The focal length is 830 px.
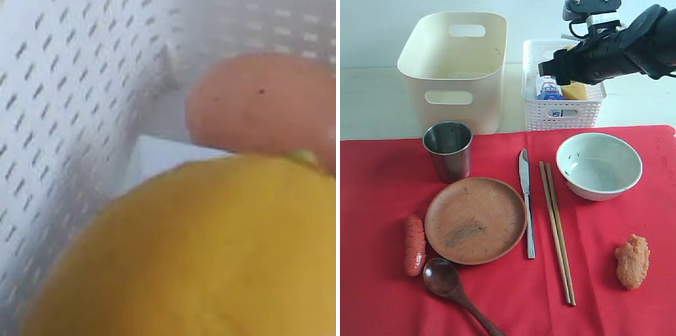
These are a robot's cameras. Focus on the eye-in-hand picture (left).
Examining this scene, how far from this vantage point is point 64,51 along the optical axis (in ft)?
0.711

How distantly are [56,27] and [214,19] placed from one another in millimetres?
66

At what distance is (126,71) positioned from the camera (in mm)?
256

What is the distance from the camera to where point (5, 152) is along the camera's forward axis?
0.201m

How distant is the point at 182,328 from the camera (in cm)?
7.9

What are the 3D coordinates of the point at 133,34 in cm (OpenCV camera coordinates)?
(-1.0, -4.1, 25.4)

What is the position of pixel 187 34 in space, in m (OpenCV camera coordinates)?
(0.006, -0.043, 0.266)

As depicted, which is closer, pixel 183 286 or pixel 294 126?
pixel 183 286

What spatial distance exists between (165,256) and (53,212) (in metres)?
0.153

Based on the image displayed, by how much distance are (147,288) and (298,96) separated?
0.154 m

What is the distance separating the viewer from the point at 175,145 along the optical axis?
0.706 feet

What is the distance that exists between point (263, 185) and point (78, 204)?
16.1 centimetres

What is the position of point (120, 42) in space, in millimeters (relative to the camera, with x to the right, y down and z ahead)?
(-14, -37, 247)

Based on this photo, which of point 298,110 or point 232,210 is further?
point 298,110

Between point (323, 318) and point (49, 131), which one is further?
point (49, 131)

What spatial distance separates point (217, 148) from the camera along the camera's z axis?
233 mm

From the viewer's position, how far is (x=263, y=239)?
0.085 m

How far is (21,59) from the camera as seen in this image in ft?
0.648

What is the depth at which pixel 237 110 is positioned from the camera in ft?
0.760

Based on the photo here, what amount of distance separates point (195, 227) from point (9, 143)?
0.123m

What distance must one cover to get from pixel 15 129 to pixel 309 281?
0.132 meters
